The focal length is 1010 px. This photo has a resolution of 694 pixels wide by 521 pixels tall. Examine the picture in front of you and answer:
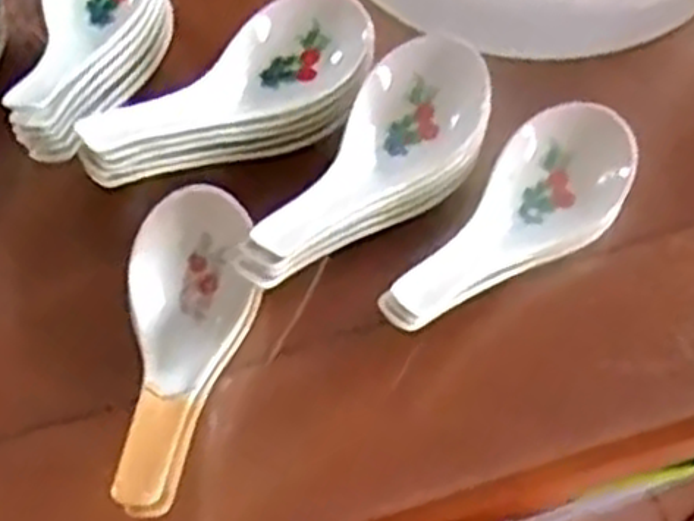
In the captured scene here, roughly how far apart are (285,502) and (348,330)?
0.068m

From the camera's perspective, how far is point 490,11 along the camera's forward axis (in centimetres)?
41.8

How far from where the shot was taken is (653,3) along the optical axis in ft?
1.329

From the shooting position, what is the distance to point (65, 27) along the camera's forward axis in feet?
1.331

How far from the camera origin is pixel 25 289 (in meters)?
0.394

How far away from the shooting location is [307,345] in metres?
0.385

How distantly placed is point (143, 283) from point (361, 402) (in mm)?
93

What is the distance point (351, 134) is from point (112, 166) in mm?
90

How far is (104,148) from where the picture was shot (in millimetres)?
347

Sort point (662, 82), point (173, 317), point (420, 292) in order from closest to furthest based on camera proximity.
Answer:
point (420, 292)
point (173, 317)
point (662, 82)

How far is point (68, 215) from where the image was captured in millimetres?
401

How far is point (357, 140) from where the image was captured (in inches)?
15.12

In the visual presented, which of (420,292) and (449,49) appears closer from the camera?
(420,292)

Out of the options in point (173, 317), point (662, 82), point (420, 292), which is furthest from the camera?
point (662, 82)

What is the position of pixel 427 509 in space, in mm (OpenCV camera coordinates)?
(28, 88, 356)

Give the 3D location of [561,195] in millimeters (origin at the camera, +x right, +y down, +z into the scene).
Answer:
(83, -25, 393)

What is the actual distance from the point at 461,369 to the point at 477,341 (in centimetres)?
1.3

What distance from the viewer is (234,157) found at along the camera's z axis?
386 millimetres

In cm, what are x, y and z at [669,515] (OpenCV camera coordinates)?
(23.2, 18.4, 72.9)

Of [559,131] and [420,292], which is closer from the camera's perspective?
[420,292]

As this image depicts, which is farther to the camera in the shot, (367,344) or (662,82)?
(662,82)

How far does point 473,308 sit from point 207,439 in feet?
0.374
